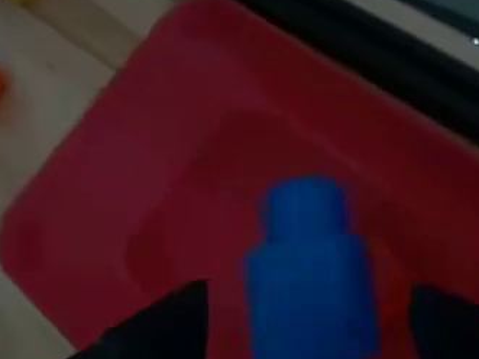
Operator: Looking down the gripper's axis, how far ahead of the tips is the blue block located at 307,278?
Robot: 0.8 in
